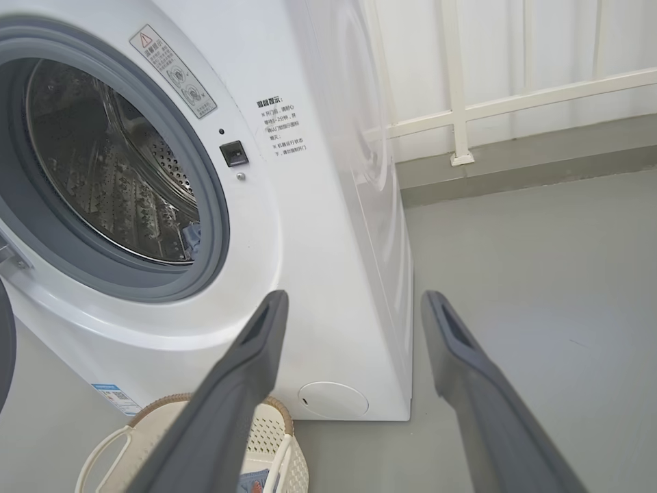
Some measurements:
As for point (327, 320) and point (112, 396), the farther away is point (112, 396).
The distance between the lens and point (29, 194) is 44.6 cm.
The distance between the lens and point (267, 232) is 36.1 cm.
Of point (389, 263) and point (72, 335), the one sitting further away is point (72, 335).
Along the camera's viewing axis, point (638, 285) is 57.6 cm out.
Point (112, 396) and point (267, 232) are 52.4 cm apart.
